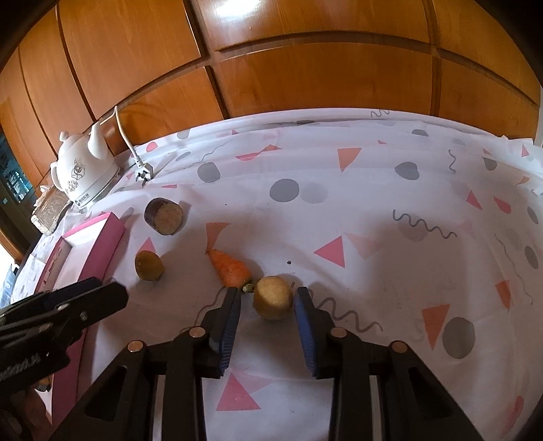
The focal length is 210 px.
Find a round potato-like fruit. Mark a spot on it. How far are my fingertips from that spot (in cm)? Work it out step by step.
Where the fingertips would meet: at (268, 294), depth: about 12.9 cm
Round potato-like fruit: at (273, 298), depth: about 12.0 cm
Ahead = object depth - fingertip depth = 12.0 - 12.9 = -0.9 cm
Right of the fingertips: about 0.3 cm
Down from the fingertips: about 0.0 cm
Straight-line distance = sqrt(ahead^2 + right^2 + down^2) = sqrt((-0.9)^2 + 0.3^2 + 0.0^2) = 0.9 cm
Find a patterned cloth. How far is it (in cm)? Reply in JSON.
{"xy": [407, 237], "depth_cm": 14.3}
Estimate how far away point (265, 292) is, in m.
0.123
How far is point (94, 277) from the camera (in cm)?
13.4
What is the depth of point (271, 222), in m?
0.184
